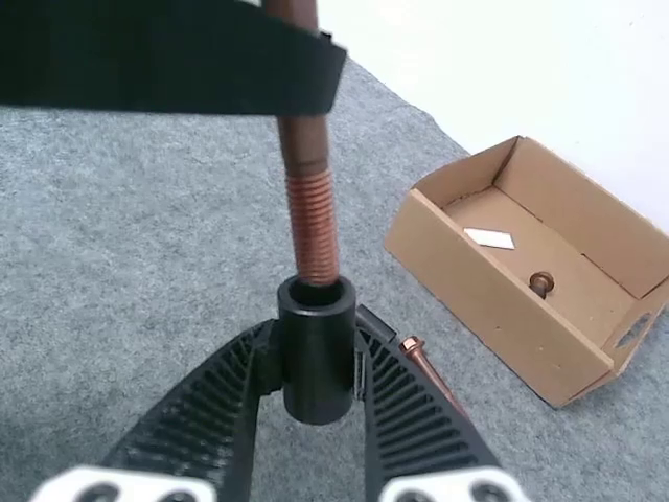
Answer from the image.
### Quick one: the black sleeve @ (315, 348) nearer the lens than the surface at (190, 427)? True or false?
false

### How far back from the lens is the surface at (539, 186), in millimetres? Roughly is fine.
479

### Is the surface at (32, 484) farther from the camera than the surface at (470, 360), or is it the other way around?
surface at (470, 360)

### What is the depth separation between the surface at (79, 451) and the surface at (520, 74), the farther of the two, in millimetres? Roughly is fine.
228

